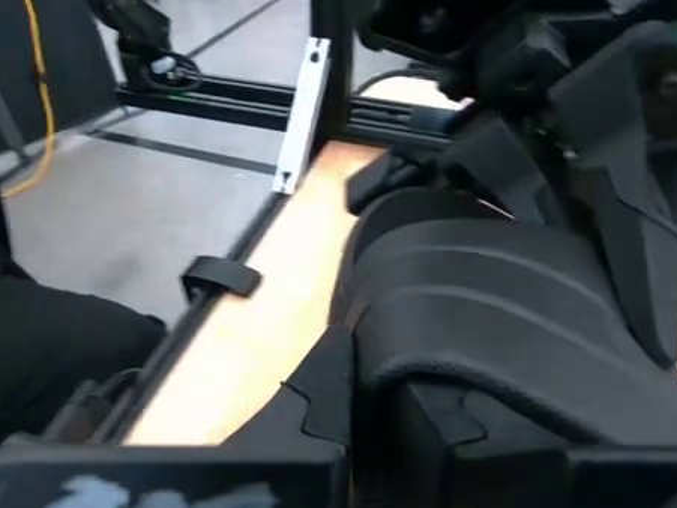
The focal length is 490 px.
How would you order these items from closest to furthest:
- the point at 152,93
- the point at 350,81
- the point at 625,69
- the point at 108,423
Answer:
1. the point at 625,69
2. the point at 108,423
3. the point at 350,81
4. the point at 152,93

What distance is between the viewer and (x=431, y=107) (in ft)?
1.86

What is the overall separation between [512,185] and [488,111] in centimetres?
2.6

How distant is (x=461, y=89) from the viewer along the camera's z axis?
169 millimetres

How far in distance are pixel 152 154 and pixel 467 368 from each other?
2.37m

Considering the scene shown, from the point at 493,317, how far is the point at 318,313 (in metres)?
0.28

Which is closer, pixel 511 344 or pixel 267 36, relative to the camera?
pixel 511 344

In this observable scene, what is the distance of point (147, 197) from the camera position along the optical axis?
1.98m

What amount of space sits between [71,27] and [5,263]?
178.2 cm

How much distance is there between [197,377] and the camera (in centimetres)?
32.2

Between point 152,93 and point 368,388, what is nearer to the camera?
point 368,388

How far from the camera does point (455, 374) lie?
8.0 centimetres

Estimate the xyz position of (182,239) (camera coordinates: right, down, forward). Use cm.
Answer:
(-57.2, -5.2, 178.2)

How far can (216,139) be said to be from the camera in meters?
2.34

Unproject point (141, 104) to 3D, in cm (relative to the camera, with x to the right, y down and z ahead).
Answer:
(-24.8, -18.8, 61.2)

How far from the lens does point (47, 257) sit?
1.70m

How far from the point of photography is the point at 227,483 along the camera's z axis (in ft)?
0.12
